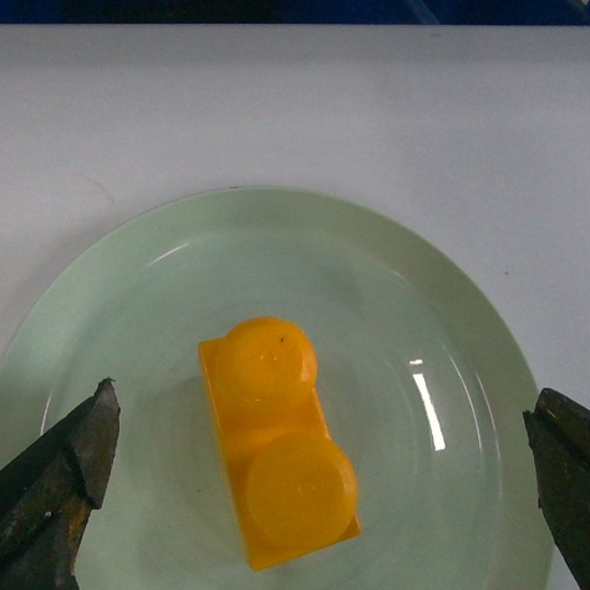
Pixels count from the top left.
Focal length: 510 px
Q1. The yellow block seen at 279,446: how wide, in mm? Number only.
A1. 28

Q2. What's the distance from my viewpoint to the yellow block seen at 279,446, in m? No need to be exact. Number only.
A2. 0.12

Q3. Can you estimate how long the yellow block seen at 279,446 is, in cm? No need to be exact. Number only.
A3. 6

